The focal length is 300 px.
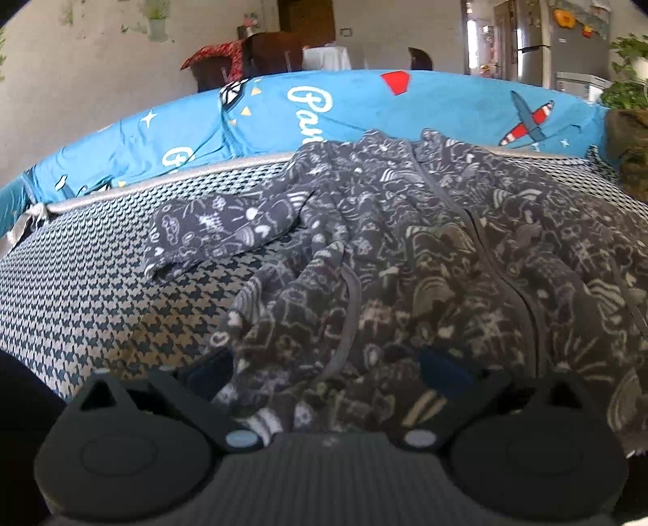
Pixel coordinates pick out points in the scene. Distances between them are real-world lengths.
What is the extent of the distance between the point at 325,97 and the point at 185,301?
45.1 cm

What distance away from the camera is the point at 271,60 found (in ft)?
4.05

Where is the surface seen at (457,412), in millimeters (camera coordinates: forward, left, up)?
(68, -33, -35)

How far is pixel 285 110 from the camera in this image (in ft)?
1.65

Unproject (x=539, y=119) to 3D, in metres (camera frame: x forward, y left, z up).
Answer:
(0.478, -0.459, 0.352)

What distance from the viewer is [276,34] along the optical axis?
3.746ft

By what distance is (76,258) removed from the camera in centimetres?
35.2

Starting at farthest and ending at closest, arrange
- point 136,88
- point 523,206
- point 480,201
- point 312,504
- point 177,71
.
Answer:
point 177,71
point 136,88
point 480,201
point 523,206
point 312,504

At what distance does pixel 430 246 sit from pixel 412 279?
4.0 cm

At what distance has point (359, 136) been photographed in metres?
0.52

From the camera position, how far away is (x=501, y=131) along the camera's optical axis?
500 mm

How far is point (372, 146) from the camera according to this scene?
0.44m

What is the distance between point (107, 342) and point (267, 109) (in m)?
0.48

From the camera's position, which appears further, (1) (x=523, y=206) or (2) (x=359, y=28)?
(2) (x=359, y=28)

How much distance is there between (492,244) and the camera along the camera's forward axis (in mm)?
236

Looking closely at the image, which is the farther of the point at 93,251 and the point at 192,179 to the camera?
the point at 192,179

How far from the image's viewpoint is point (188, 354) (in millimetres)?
202

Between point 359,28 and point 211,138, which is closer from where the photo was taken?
point 211,138

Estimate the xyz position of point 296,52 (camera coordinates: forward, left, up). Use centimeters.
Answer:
(122.9, 17.6, 116.8)

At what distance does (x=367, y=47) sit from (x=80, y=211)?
399.1cm

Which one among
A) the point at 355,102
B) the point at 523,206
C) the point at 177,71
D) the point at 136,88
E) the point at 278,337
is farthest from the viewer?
the point at 177,71

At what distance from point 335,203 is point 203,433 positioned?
0.952ft

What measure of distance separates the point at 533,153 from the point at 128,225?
0.79 metres
